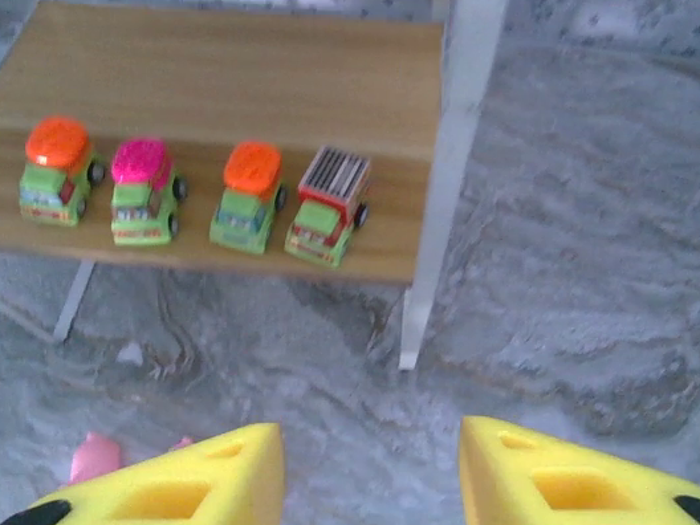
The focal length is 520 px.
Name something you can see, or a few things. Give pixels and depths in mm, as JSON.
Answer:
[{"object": "grey-topped truck", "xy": [329, 203], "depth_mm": 248}, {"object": "thin white leg", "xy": [450, 130], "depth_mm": 159}, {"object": "orange-topped truck", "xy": [57, 171], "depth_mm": 267}]

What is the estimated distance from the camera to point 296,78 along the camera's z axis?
0.330m

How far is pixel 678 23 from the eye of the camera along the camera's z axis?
1.792ft

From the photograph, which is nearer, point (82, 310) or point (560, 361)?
point (560, 361)

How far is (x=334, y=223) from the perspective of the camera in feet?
0.815

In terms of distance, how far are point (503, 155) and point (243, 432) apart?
46.3 centimetres

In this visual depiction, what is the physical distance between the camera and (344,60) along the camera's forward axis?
1.104 feet

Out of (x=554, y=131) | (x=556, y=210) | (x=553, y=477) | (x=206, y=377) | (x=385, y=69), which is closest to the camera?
(x=553, y=477)

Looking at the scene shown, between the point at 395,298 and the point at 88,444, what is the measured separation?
0.250 metres

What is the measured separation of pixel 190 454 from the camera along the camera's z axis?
79 millimetres

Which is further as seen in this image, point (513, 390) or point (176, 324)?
point (176, 324)

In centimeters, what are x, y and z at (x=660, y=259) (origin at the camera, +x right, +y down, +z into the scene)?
(27.3, -0.3, 44.4)

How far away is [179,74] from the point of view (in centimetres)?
33.5

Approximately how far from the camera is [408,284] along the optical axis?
0.267 m

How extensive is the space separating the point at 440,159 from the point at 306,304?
0.279m

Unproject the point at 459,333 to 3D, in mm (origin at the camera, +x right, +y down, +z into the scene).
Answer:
(89, 57, 419)

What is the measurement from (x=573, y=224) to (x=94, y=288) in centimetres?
42.4

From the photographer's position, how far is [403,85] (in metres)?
0.325
